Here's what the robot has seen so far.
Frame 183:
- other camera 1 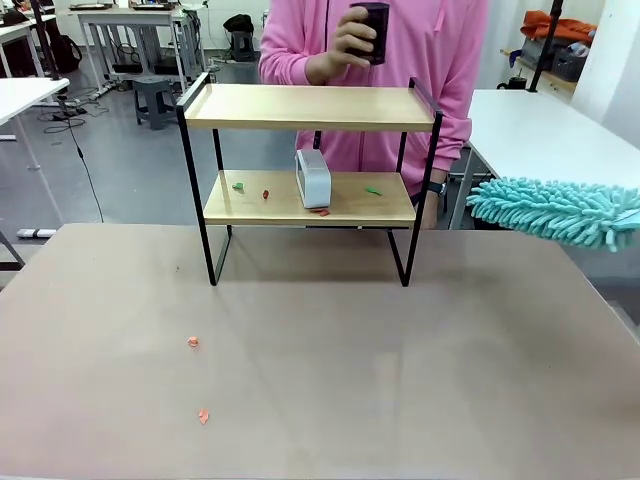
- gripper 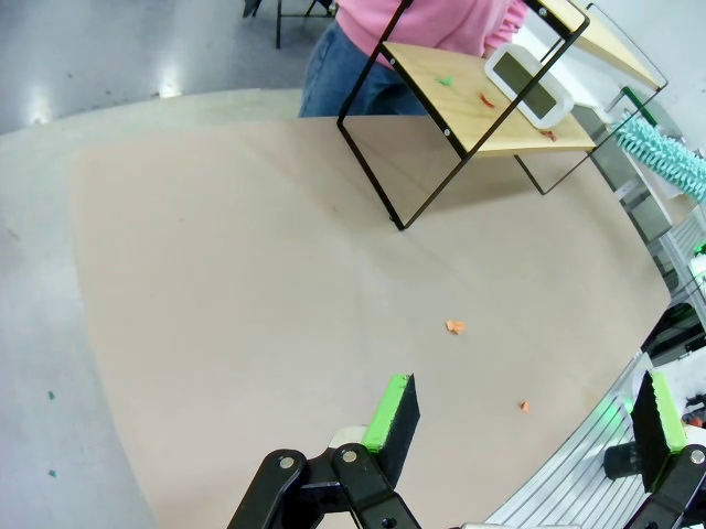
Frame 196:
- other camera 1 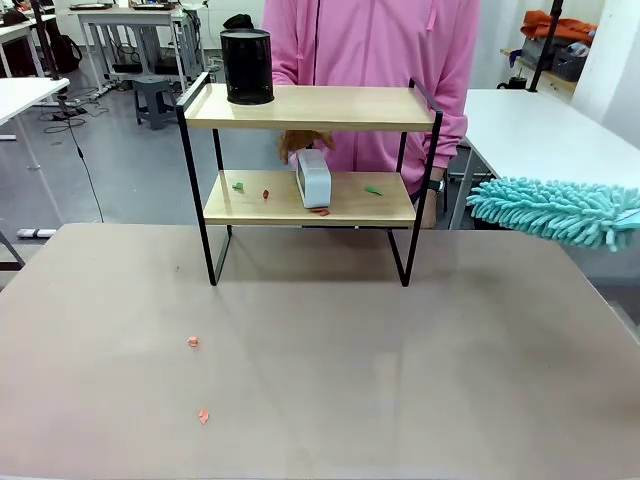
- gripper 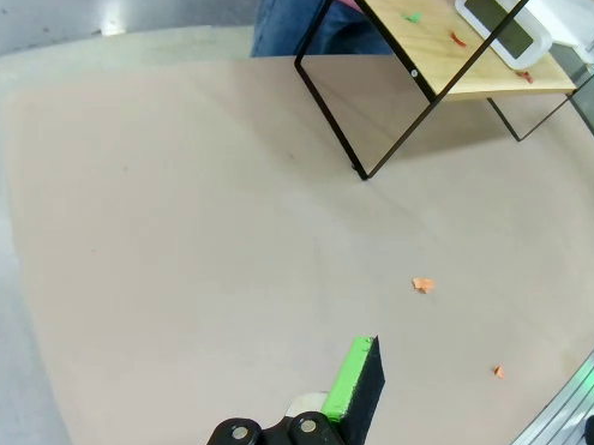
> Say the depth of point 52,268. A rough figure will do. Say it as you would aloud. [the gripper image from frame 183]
One hundred two centimetres.
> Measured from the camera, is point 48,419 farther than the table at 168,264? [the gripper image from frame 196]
Yes.
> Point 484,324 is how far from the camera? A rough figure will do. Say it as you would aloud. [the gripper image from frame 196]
Fifty-nine centimetres.
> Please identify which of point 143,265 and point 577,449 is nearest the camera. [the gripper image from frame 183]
Point 143,265.
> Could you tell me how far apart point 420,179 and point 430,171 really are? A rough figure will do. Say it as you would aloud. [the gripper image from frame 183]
Three centimetres.
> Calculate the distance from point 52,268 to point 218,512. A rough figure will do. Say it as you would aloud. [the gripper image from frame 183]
One hundred sixteen centimetres.
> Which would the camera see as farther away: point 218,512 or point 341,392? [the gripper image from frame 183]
Point 341,392.
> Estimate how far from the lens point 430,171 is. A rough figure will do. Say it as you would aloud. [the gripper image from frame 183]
Sixty-eight centimetres.
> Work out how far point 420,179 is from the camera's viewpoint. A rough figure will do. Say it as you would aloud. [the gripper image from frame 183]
Sixty-seven centimetres.
